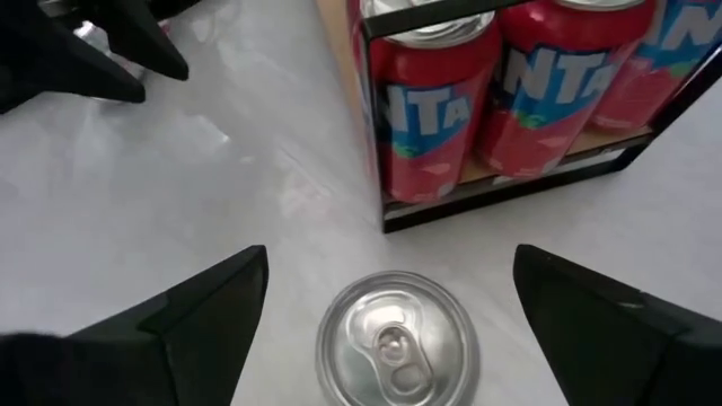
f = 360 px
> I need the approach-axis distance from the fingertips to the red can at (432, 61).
~5.6cm.
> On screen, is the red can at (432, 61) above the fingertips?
Yes.
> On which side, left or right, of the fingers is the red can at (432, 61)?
Right.
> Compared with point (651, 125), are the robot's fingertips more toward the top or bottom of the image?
Bottom.
